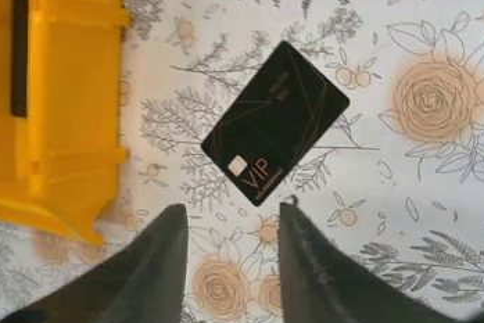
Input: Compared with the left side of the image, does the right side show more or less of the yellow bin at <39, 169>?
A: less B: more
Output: A
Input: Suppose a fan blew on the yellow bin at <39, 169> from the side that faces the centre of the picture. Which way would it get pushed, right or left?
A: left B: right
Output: A
